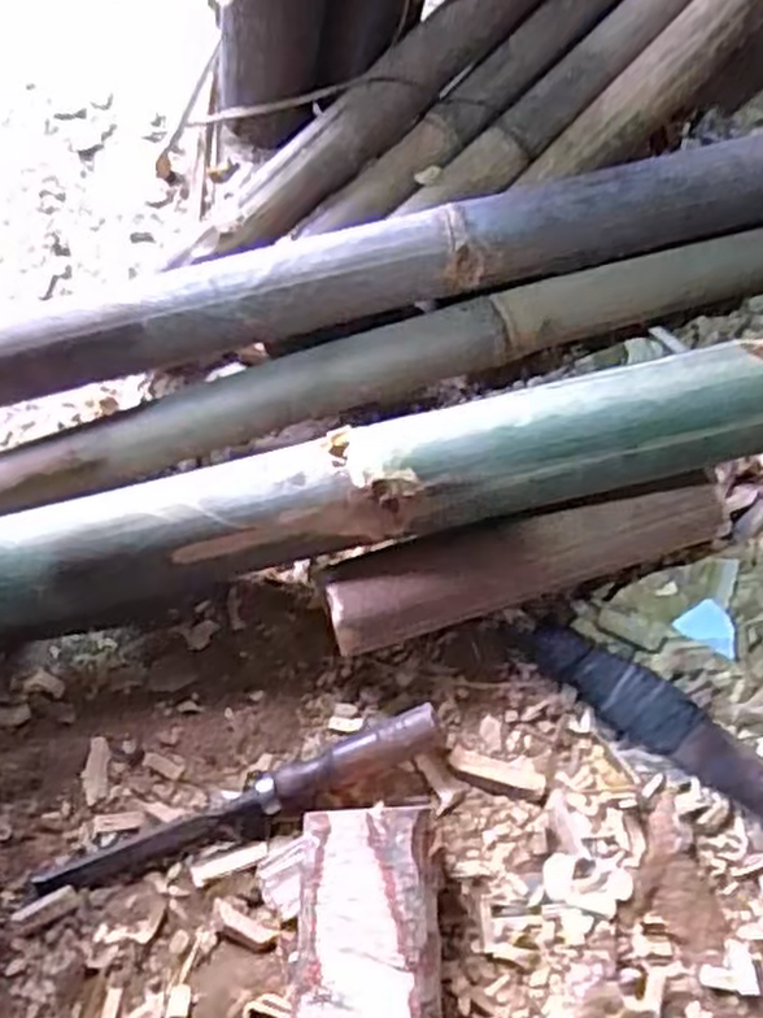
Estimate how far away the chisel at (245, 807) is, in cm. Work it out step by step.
Edge pixels: (42, 895), (438, 717)
Actual size ≈ 24.8 cm
Size in pixels = √((438 - 42)² + (895 - 717)²) = 434 px
Focal length ≈ 900 px
Depth = focal length × actual size / size in pixels = 900 × 24.8 / 434 = 51.4 cm
